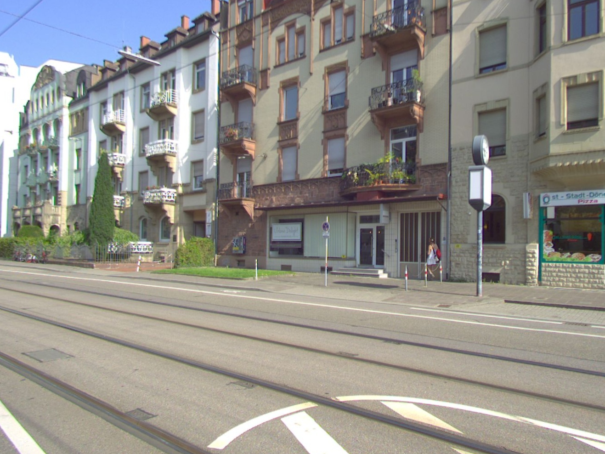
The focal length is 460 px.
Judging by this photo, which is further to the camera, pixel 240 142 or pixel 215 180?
pixel 215 180

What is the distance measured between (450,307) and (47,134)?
2041 inches

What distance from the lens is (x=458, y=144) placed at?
64.6 ft

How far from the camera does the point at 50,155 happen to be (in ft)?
163

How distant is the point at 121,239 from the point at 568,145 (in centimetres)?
2781

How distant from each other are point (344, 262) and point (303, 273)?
2.86 meters

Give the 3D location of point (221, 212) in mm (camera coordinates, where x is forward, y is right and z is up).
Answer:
(30556, -5348, 909)

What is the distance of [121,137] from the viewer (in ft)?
130

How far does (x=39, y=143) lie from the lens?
52.2 meters

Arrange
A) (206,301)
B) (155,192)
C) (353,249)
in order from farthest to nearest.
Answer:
1. (155,192)
2. (353,249)
3. (206,301)

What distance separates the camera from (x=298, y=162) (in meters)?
26.0

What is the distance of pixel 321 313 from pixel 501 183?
1116 centimetres

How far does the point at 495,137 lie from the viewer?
18803 mm

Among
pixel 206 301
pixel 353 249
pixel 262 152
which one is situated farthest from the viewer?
pixel 262 152

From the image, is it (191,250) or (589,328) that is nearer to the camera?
(589,328)

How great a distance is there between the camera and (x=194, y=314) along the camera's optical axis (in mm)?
10030

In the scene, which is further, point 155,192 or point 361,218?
point 155,192

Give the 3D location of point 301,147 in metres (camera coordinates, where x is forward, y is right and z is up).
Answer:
(25.91, -0.06, 4.36)

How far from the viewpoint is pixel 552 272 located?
55.0 ft

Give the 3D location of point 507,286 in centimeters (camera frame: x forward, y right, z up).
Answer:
(1754, 801, -225)

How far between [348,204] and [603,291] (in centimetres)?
1111

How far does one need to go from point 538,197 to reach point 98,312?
1556 cm

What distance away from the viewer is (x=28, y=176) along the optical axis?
54050 millimetres
